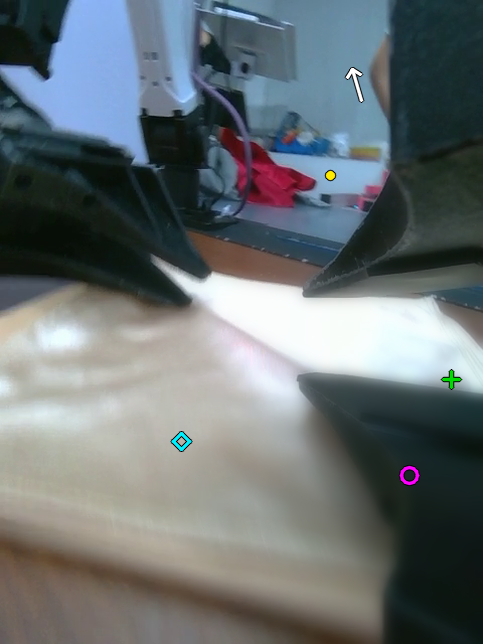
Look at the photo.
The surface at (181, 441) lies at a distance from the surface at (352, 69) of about 2.796 meters.
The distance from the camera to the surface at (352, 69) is 2.369 meters.
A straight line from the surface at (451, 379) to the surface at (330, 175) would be 2.231 meters long.
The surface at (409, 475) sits 0.053 meters from the camera.
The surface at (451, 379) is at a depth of 0.196 meters.
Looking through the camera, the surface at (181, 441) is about 0.140 meters away.
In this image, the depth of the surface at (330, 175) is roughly 2.231 meters.
